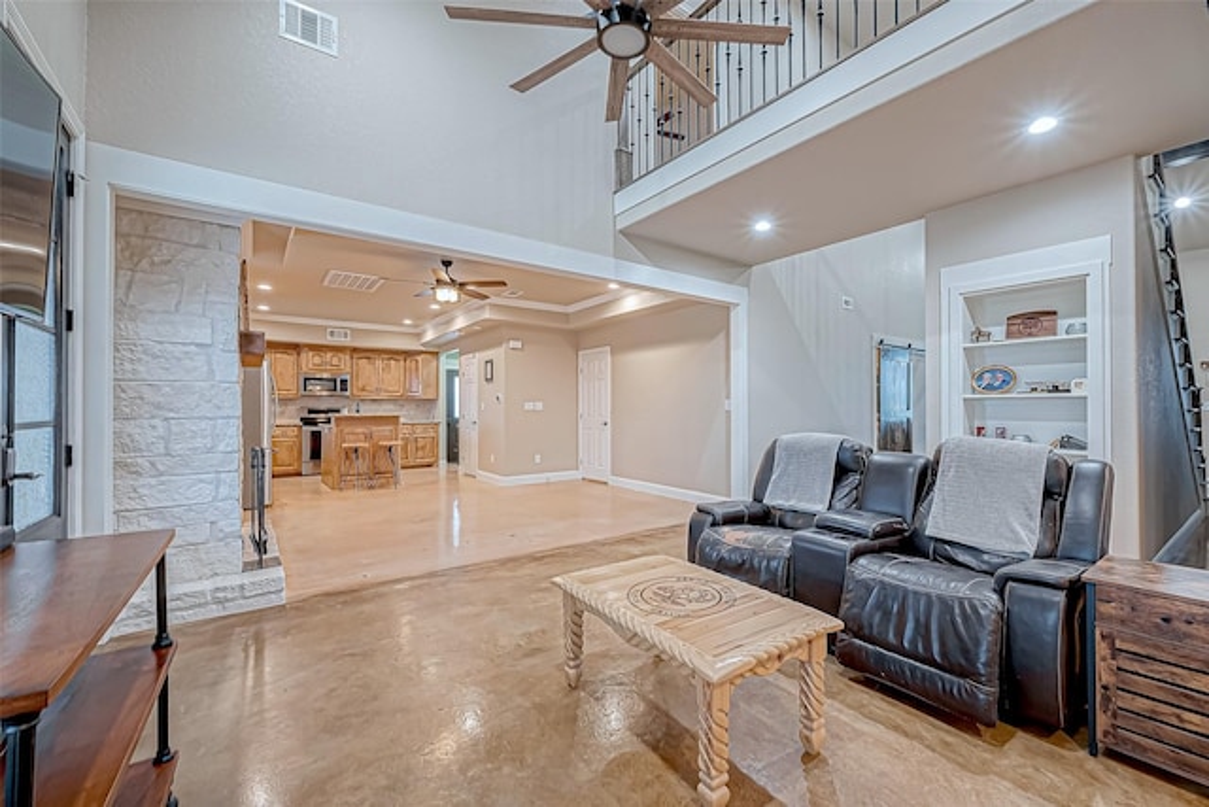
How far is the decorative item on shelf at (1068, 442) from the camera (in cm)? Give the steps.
Edges: (1050, 442), (1088, 446)
Real span ≈ 27.0 cm
Apparent span = √((1088 - 1050)² + (446 - 442)²) = 38 px
Focal length ≈ 530 px
Depth = focal length · real span / apparent span = 530 · 27.0 / 38 = 376.6 cm
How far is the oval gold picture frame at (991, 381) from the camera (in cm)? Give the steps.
Edges: (970, 379), (1017, 379)
Real span ≈ 36.3 cm
Apparent span = 1017 - 970 = 47 px
Depth = focal length · real span / apparent span = 530 · 36.3 / 47 = 409.3 cm
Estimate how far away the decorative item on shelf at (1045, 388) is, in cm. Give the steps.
Edges: (1025, 387), (1071, 387)
Real span ≈ 33.0 cm
Apparent span = 1071 - 1025 = 46 px
Depth = focal length · real span / apparent span = 530 · 33.0 / 46 = 380.2 cm
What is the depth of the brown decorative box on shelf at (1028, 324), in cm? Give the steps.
Edges: (1005, 326), (1057, 322)
Real span ≈ 38.3 cm
Apparent span = √((1057 - 1005)² + (326 - 322)²) = 52 px
Depth = focal length · real span / apparent span = 530 · 38.3 / 52 = 390.4 cm
